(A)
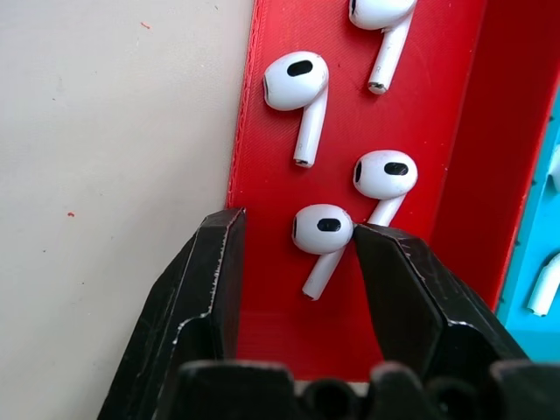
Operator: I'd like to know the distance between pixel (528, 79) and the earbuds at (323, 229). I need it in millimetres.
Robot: The distance is about 66 millimetres.
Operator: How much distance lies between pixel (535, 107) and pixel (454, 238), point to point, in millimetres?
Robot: 41 millimetres
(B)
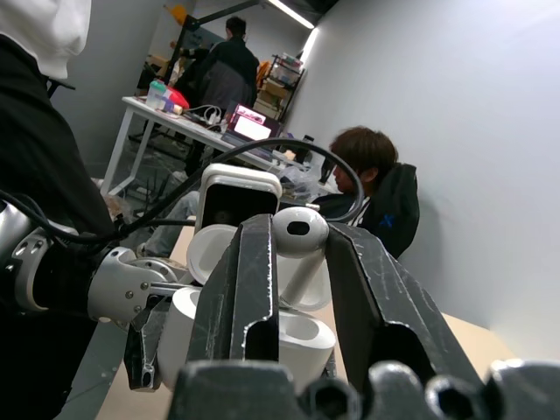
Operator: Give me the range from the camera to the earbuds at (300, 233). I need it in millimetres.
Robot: Estimated at 101 millimetres.
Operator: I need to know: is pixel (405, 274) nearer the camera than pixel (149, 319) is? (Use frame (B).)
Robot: yes
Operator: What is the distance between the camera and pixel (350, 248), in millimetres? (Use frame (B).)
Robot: Close to 78 millimetres.
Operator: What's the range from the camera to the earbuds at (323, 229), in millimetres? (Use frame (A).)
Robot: I'd estimate 97 millimetres.
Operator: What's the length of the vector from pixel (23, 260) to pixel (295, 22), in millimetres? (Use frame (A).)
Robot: Approximately 106 millimetres.
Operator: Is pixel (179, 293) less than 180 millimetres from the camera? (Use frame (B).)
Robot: yes
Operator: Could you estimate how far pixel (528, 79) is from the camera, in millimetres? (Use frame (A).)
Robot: Around 89 millimetres.
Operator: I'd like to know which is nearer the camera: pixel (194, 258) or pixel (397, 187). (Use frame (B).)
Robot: I'd say pixel (194, 258).
